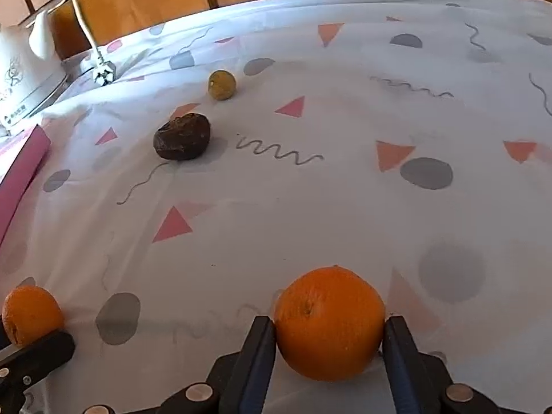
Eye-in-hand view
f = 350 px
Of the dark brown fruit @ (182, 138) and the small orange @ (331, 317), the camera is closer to the small orange.
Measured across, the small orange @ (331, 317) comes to 38 mm.
